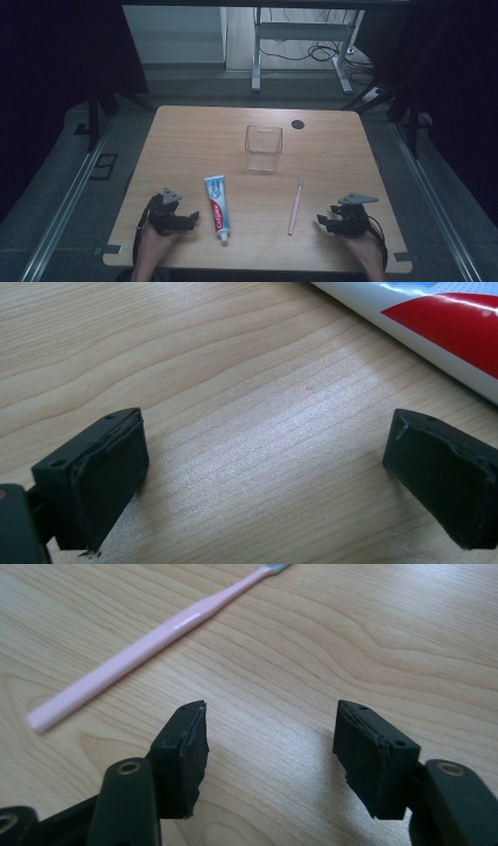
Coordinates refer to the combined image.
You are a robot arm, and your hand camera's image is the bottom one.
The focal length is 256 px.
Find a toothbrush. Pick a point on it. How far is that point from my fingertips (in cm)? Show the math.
Where the fingertips would meet: pixel (268, 724), depth ≈ 11.2 cm
Toothbrush: pixel (146, 646), depth ≈ 14.5 cm
Ahead = object depth - fingertip depth = 14.5 - 11.2 = 3.3 cm
Right of the fingertips ≈ -6.7 cm
Down from the fingertips ≈ -4.2 cm
Total distance = √(ahead² + right² + down²) = √(3.3² + (-6.7)² + (-4.2)²) = 8.6 cm
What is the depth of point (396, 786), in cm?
6.7
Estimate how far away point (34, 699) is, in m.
0.140
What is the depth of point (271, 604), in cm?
15.4
